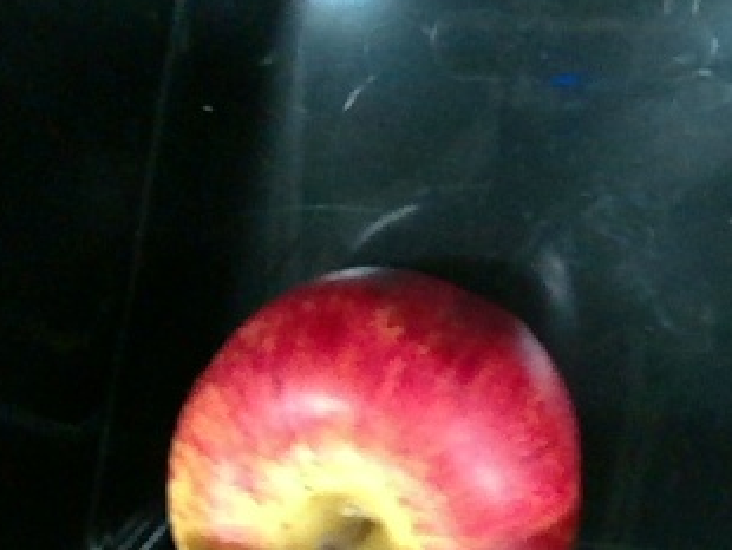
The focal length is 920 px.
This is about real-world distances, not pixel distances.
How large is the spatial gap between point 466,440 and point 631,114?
8.3cm

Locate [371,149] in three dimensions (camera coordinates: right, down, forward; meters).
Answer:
(0.002, -0.027, 0.201)

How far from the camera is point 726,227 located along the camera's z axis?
186 millimetres

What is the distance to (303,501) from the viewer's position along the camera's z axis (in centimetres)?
15.0

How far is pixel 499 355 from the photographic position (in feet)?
0.502

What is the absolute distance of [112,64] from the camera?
18.8 centimetres

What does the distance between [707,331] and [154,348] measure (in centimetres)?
12.8

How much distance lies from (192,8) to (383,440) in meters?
0.110

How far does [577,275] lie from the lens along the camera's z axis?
7.71 inches

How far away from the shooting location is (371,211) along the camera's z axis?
204mm

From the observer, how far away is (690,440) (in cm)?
19.9

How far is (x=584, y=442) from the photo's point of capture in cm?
20.5

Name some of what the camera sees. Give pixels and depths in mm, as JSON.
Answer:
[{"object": "box floor", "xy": [664, 112], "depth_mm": 183}, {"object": "apple", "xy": [374, 478], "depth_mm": 145}]

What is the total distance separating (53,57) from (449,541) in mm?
109

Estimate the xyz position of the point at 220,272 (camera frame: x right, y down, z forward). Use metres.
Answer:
(-0.033, -0.001, 0.217)

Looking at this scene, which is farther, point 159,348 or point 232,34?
point 159,348

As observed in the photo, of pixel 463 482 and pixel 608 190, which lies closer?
pixel 463 482

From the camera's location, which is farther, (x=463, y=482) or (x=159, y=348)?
(x=159, y=348)
